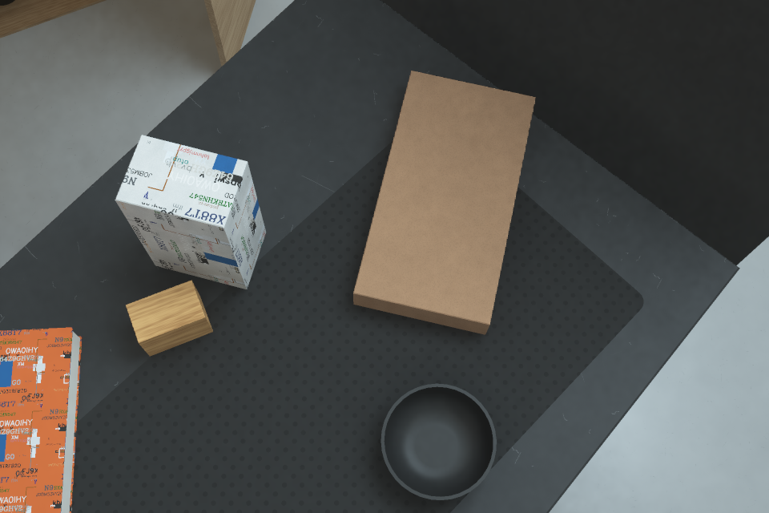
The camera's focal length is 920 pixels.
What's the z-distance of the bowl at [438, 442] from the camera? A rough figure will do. 0.85 m
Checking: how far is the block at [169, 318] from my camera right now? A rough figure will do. 0.84 m
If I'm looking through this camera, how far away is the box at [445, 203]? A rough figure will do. 0.90 m
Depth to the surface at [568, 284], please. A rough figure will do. 0.91 m
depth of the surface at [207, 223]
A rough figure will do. 0.76 m
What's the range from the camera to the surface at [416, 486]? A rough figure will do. 0.83 m
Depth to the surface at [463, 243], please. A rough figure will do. 0.89 m
